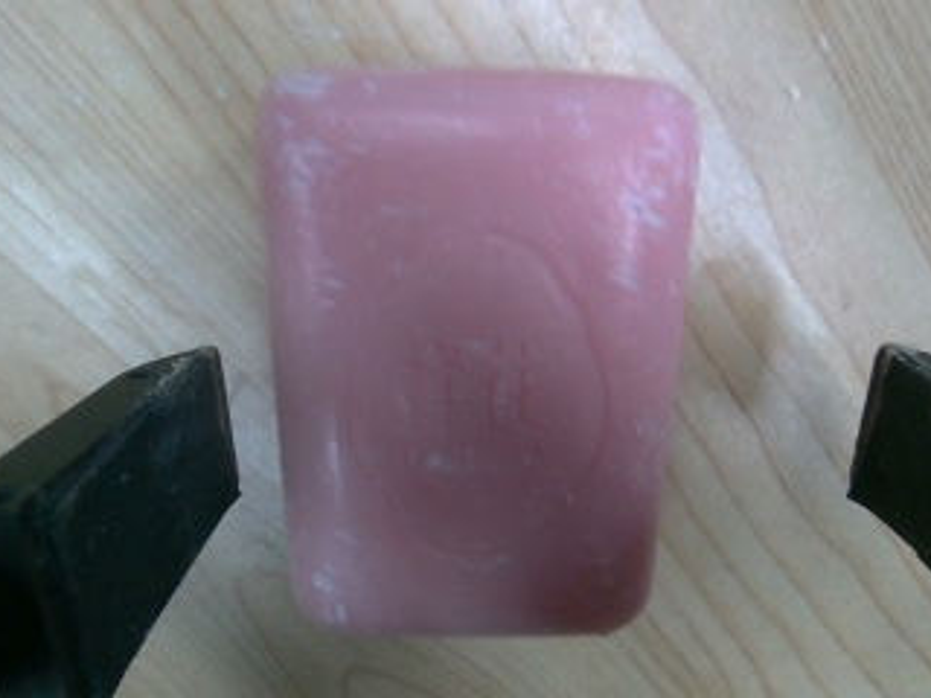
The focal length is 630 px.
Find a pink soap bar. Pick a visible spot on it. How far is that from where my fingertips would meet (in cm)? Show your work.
Where the fingertips would meet: at (558, 385), depth ≈ 11.2 cm
Pink soap bar: at (475, 350), depth ≈ 7.1 cm
Ahead = object depth - fingertip depth = 7.1 - 11.2 = -4.1 cm
Right of the fingertips ≈ -1.2 cm
Down from the fingertips ≈ -0.6 cm
Straight-line distance = √(ahead² + right² + down²) = √((-4.1)² + (-1.2)² + (-0.6)²) = 4.3 cm
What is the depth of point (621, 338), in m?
0.071
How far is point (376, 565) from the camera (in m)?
0.080
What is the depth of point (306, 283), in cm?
7.0
